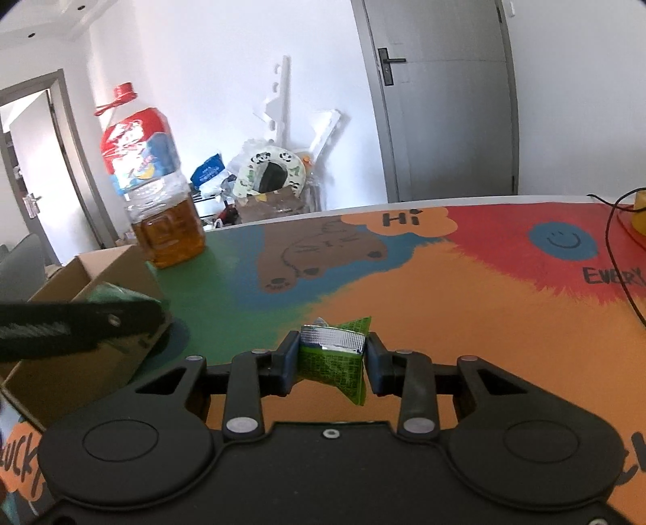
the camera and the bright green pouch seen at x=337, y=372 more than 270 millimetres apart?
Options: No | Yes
No
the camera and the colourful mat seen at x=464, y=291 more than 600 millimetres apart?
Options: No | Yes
No
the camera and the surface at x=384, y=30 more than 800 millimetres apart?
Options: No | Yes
Yes
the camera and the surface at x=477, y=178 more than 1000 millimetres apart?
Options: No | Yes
Yes
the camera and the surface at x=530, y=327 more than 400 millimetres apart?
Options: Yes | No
No
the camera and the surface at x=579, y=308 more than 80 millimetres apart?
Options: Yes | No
Yes
